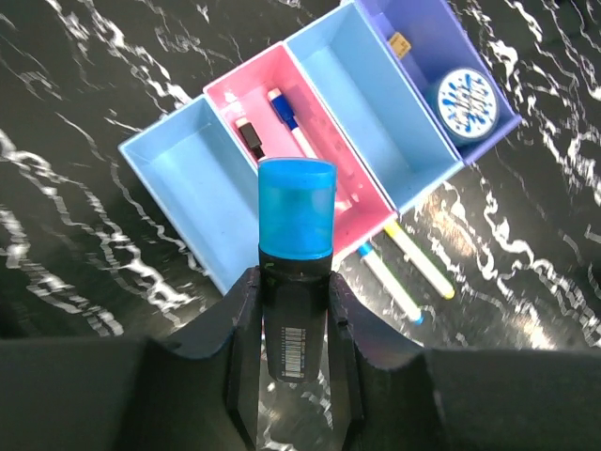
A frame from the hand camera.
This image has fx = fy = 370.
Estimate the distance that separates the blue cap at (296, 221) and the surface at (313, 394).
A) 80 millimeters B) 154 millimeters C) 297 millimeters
C
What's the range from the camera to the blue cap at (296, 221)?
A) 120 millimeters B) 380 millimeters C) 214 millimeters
A
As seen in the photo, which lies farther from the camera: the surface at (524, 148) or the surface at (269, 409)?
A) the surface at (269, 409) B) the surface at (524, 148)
B
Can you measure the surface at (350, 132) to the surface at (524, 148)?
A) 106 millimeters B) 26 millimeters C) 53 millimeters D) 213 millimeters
D
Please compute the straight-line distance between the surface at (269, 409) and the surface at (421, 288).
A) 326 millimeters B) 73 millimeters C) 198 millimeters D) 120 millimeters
C
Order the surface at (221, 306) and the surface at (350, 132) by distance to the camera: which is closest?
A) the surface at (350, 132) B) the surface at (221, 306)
B
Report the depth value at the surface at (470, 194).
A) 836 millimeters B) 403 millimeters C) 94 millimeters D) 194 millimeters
B
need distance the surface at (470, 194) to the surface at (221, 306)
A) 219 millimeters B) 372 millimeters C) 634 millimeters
B
